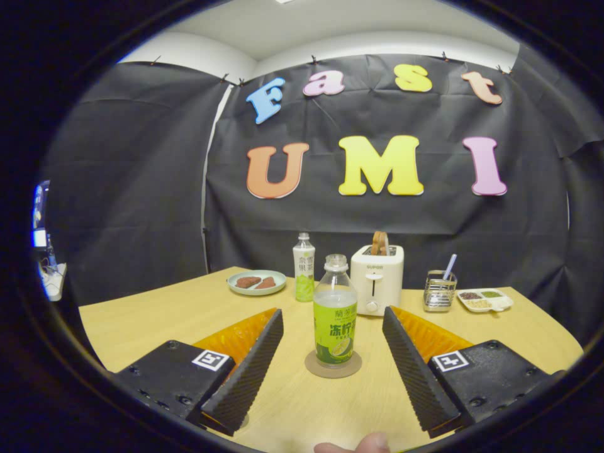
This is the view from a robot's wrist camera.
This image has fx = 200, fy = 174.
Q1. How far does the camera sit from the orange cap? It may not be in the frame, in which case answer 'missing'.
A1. missing

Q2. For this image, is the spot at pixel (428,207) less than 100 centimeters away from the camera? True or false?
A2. true

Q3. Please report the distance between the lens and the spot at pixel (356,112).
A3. approximately 73.5 centimeters

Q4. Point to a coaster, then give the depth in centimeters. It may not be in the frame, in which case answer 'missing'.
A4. (333,366), 24.9 centimeters

